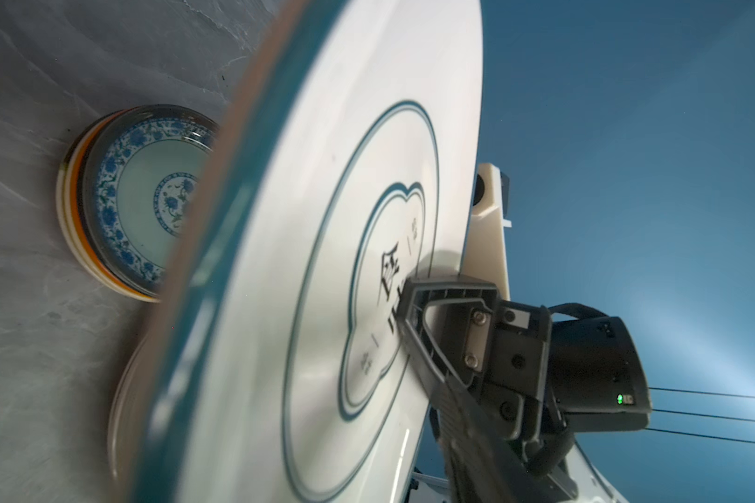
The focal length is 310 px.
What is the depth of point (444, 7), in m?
0.07
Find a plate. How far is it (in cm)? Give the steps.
Location: (138, 171)
Endpoints: (106, 266), (164, 104)
Size in pixels = √((164 − 106)² + (266 − 104)²) = 172 px
Real size ≈ 12.4 cm
Distance from the camera = focal length × real size ÷ size in pixels = 310 × 12.4 ÷ 172 = 22.3 cm
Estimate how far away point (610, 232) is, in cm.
55.2
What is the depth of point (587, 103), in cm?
54.2
